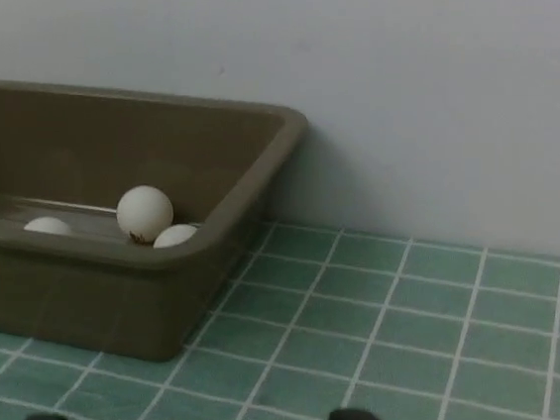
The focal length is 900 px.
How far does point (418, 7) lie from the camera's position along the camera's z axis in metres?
0.57

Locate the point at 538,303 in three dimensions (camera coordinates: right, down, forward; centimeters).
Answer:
(15.5, 5.7, 56.8)

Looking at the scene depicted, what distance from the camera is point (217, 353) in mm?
515

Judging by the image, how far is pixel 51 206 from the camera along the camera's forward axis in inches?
26.72

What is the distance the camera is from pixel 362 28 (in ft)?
1.93

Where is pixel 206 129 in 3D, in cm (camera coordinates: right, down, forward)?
(-5.1, -5.6, 62.5)

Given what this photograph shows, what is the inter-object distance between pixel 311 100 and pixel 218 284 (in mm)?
148

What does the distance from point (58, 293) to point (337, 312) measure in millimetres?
175

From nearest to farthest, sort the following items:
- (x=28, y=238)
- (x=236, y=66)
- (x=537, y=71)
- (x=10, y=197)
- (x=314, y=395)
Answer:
(x=28, y=238) → (x=314, y=395) → (x=537, y=71) → (x=236, y=66) → (x=10, y=197)

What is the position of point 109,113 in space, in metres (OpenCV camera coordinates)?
(-0.123, -0.070, 0.642)

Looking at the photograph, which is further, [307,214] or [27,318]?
[307,214]

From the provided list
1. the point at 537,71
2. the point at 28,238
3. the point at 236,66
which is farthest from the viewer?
the point at 236,66

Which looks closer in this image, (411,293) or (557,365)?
(557,365)

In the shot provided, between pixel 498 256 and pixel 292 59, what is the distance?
0.19m

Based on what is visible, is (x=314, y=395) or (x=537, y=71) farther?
(x=537, y=71)

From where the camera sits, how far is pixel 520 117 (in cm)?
58.7

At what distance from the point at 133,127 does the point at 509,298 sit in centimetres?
27.9

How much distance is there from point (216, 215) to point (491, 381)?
0.564 feet

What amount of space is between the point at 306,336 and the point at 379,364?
0.05 metres

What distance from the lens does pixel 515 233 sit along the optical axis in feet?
2.04

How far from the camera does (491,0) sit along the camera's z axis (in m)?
0.56

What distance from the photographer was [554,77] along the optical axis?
57.0cm

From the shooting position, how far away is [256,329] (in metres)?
0.54
